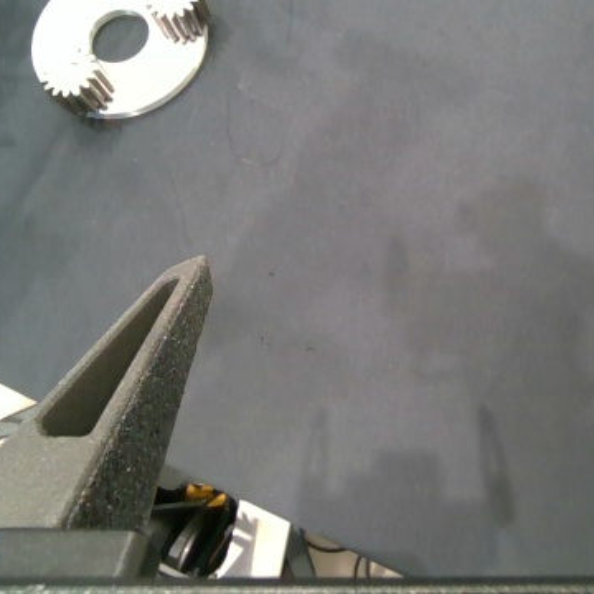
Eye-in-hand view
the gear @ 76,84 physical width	4.0 centimetres
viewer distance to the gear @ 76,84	37.7 centimetres
